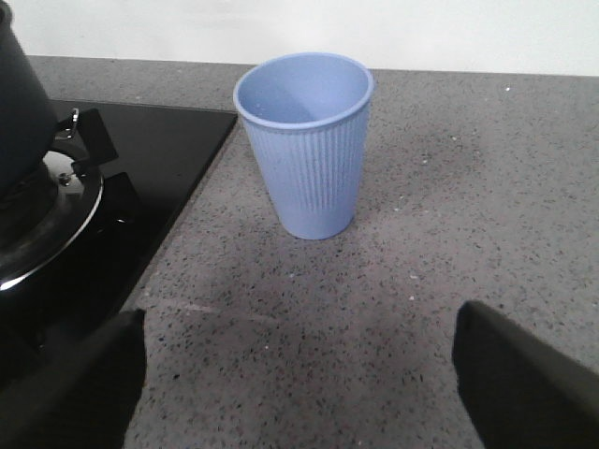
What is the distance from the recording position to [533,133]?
1.264 feet

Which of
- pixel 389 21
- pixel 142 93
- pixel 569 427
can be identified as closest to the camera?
pixel 569 427

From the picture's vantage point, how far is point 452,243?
31.0cm

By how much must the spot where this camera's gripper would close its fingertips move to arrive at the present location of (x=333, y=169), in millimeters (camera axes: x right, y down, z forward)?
(17, -58, 149)

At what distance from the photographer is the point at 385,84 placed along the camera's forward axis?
1.503ft

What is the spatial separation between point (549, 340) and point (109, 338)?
243 millimetres

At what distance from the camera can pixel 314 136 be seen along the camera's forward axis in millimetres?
241

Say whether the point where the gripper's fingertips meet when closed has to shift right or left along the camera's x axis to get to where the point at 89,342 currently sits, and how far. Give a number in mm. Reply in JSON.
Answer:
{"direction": "left", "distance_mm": 44}

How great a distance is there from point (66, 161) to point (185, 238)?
5.30 inches

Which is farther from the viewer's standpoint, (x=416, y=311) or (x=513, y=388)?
(x=416, y=311)

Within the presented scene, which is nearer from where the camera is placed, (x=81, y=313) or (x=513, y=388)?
(x=513, y=388)

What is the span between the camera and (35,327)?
28.5cm

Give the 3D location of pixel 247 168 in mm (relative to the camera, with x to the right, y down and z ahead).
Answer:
(-47, -39, 389)

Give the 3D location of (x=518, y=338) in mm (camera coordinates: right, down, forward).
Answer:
(43, 25, 93)

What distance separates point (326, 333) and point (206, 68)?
0.358 meters

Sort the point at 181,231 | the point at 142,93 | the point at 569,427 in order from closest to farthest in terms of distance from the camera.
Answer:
the point at 569,427 < the point at 181,231 < the point at 142,93

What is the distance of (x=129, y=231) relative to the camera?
1.103 ft

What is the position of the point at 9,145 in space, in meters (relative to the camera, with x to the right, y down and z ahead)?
(-0.174, -0.041, 0.274)

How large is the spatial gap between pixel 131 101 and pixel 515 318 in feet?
1.346

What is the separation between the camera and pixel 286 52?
0.497 meters

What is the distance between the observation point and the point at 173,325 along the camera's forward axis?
0.935 ft

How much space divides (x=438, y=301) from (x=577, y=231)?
0.369 feet

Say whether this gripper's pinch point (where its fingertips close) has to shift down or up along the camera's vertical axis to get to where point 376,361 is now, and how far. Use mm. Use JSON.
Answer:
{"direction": "down", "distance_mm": 50}

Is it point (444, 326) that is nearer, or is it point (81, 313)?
point (444, 326)

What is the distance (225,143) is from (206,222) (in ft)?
0.320

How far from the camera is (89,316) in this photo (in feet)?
0.943

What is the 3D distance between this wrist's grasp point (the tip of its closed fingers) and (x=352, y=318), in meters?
0.165
